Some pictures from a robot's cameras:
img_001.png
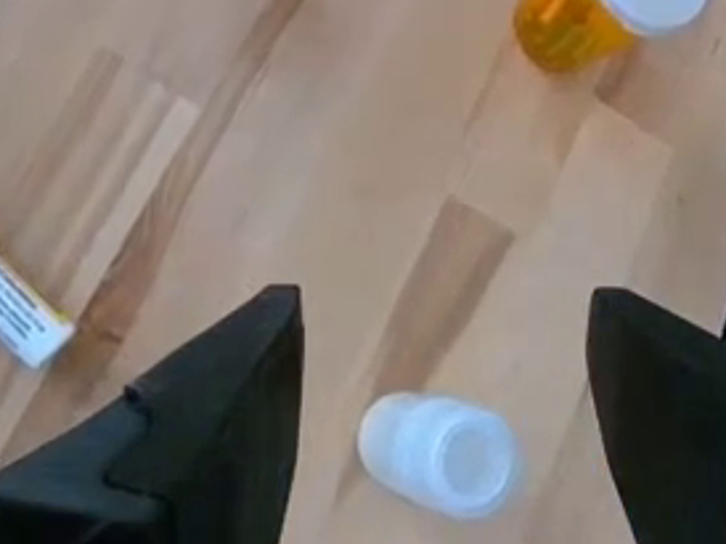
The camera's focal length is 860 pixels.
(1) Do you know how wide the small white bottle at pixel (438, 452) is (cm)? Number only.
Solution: 3.5
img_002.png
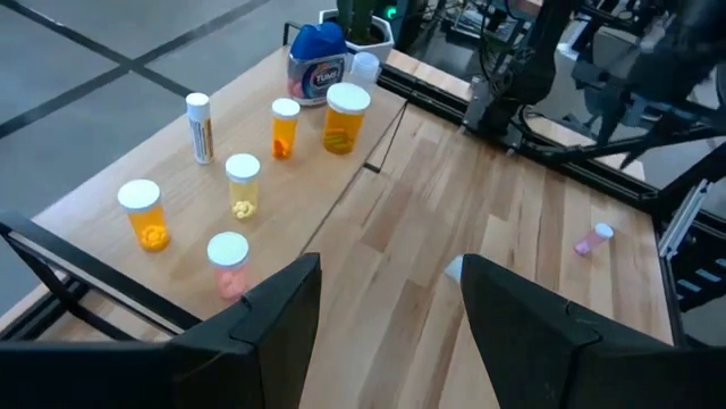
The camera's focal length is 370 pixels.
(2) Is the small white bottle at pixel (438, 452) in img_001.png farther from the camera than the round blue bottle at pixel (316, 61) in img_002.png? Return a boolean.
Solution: False
